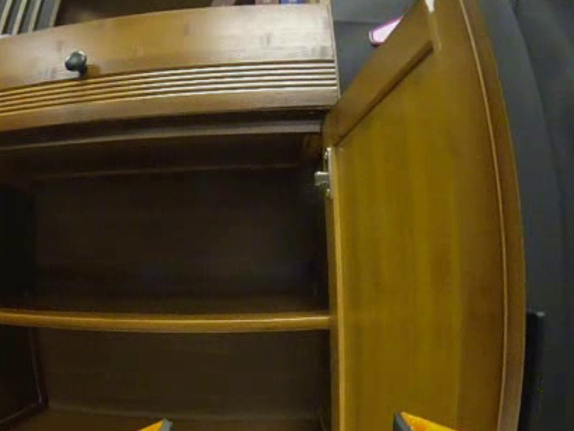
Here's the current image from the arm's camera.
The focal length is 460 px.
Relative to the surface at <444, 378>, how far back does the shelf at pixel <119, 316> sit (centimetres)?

about 26.0 cm

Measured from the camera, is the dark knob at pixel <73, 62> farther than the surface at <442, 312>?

yes

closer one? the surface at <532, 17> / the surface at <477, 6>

the surface at <477, 6>

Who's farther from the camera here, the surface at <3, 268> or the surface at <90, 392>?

the surface at <90, 392>

